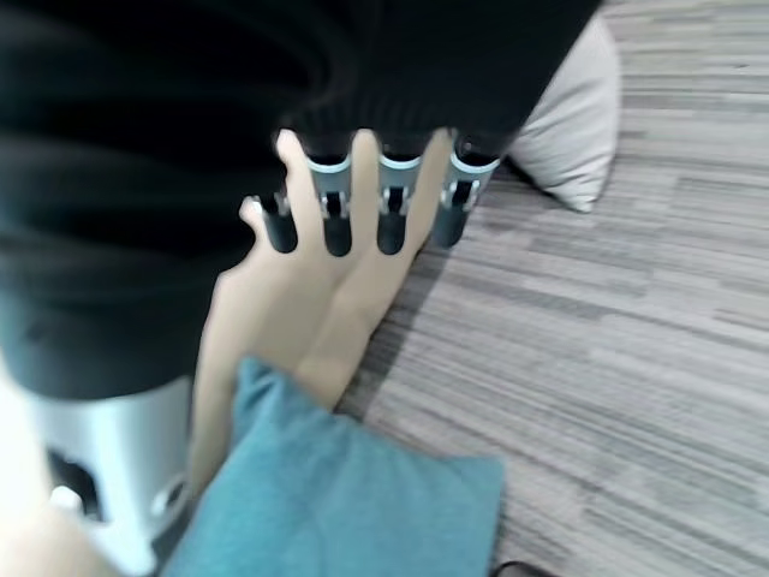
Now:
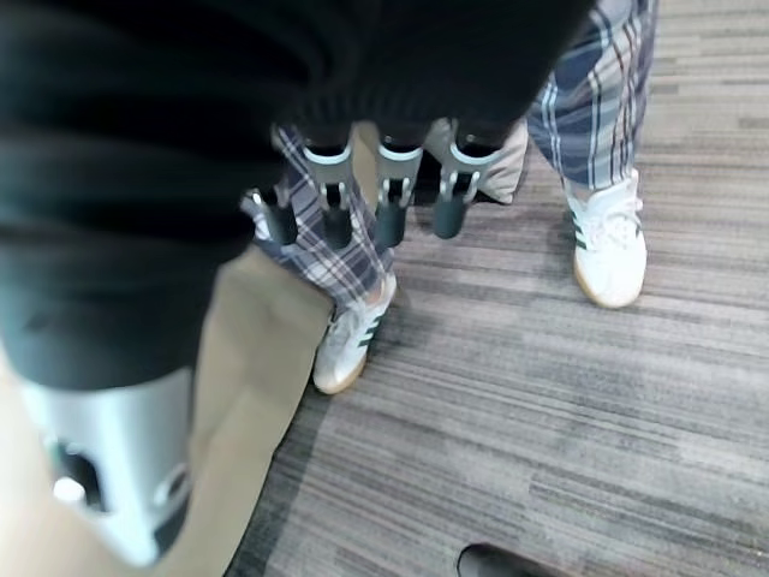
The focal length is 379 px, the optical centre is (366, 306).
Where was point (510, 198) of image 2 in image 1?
[588, 207]
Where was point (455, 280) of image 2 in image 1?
[520, 285]
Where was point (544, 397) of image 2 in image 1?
[609, 418]
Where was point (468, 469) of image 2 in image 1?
[515, 481]
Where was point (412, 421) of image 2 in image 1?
[459, 423]
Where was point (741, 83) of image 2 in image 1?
out of view
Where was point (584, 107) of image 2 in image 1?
moved
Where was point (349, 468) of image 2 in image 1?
hidden
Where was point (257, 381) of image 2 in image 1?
[310, 357]
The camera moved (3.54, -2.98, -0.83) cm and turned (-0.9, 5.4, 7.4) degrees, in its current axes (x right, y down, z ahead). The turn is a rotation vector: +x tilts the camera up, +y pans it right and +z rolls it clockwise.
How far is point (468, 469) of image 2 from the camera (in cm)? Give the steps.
Same point in image 1: (515, 481)
Lens distortion: small
Corrected for the turn = (515, 481) rotated by (0.9, -5.4, -7.4) degrees = (494, 451)
Shift in x = 494 - 468 = 26 px
Pixels from centre = 494 - 366 = 128 px
Depth = (focal length * move right - pixels from centre * move ahead) / shift = (379 * 3.54 - 128 * (-0.83)) / 26 = (1341.66 - (-106.24)) / 26 = 1447.9 / 26 = 55.7 cm
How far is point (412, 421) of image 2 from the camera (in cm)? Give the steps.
Same point in image 1: (459, 423)
Lens distortion: small
Corrected for the turn = (459, 423) rotated by (0.9, -5.4, -7.4) degrees = (435, 404)
Shift in x = 435 - 412 = 23 px
Pixels from centre = 435 - 366 = 69 px
Depth = (focal length * move right - pixels from centre * move ahead) / shift = (379 * 3.54 - 69 * (-0.83)) / 23 = (1341.66 - (-57.27)) / 23 = 1398.93 / 23 = 60.8 cm
